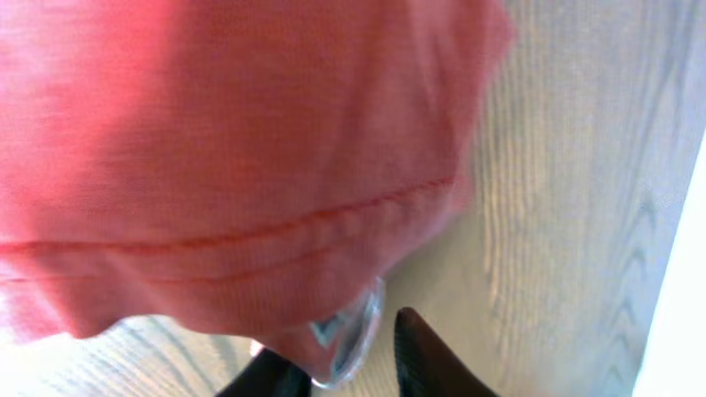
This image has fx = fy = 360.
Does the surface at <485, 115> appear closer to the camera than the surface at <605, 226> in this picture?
yes
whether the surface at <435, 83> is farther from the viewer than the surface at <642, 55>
no
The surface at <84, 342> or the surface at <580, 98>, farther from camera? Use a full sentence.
Of the surface at <84, 342> and the surface at <580, 98>, the one sitting further away is the surface at <580, 98>.
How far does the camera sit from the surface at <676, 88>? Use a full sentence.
Looking through the camera, the surface at <676, 88> is about 0.372 metres away.
